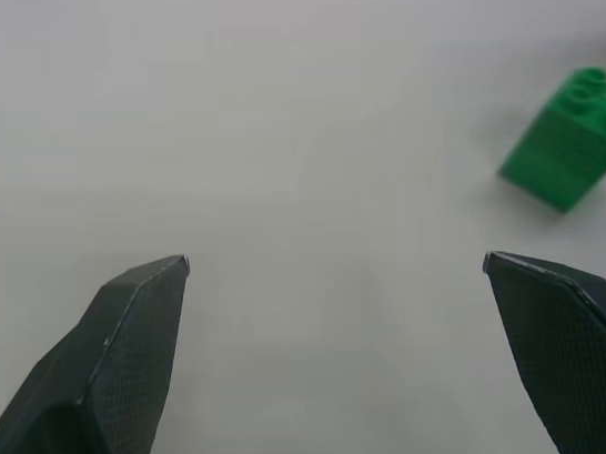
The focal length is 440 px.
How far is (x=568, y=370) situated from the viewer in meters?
0.072

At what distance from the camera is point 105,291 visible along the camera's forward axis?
72 millimetres

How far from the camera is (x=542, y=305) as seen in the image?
79 mm

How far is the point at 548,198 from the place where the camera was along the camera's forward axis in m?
0.172

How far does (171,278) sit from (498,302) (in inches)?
2.81

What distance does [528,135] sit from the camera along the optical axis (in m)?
0.165

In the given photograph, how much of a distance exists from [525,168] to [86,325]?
0.541 ft

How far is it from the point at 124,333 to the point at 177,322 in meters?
0.027

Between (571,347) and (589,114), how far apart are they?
0.116 m

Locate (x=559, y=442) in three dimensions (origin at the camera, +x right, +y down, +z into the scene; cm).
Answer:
(4.3, 3.6, 7.3)

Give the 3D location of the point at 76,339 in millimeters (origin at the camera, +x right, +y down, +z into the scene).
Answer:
(-33, 16, 62)

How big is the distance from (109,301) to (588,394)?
0.251 feet

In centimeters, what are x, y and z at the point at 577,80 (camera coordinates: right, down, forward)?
(10.0, -5.3, 16.1)

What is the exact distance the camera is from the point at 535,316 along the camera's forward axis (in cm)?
8.1

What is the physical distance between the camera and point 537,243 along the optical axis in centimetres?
16.1

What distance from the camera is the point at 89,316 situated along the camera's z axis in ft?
0.216

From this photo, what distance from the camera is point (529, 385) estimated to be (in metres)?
0.083
